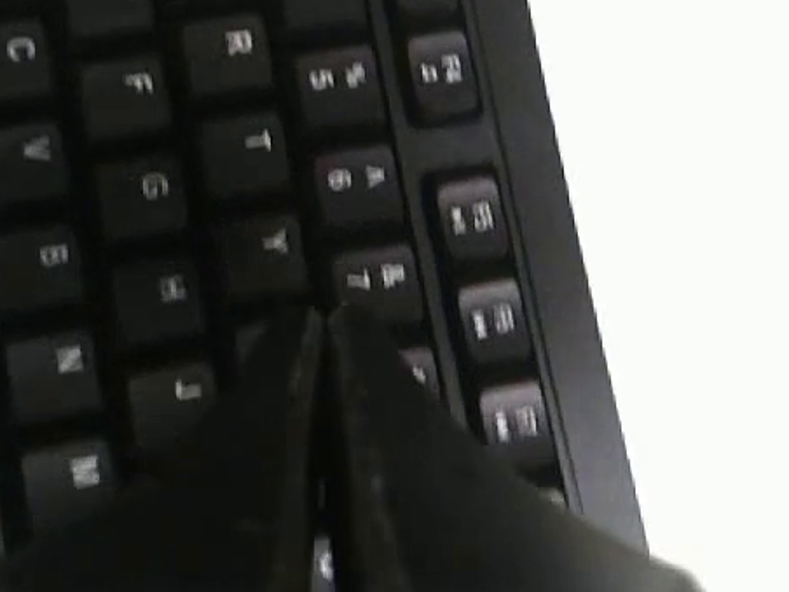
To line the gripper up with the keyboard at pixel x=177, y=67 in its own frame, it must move 0.038 m up.
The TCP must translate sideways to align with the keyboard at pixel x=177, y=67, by 0.025 m to the left.
